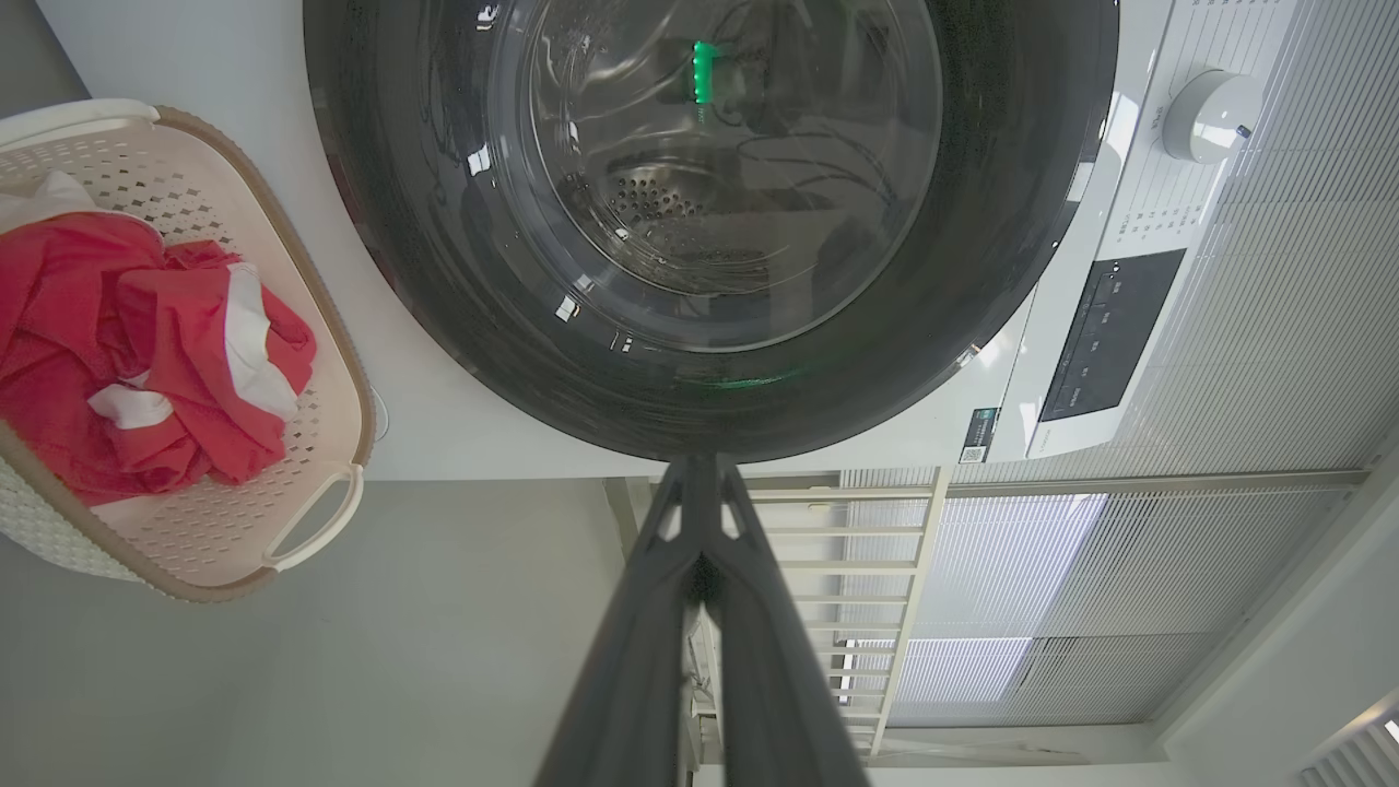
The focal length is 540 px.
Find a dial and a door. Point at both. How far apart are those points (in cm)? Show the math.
Dial: pixel (1202, 114), depth ~ 32.8 cm
Door: pixel (985, 219), depth ~ 35.3 cm
Offset in the image plane ~ 15.0 cm
Depth offset = 35.3 - 32.8 = 2.5 cm
Distance = sqrt(offset in the image plane**2 + depth offset**2) = sqrt(15.0**2 + 2.5**2) = 15.2 cm
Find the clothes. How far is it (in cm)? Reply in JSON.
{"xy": [142, 349], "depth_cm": 32.6}
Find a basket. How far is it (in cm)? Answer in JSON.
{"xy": [328, 349], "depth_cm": 45.7}
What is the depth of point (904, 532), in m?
1.90
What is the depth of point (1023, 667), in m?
2.62
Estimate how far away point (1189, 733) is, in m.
2.67
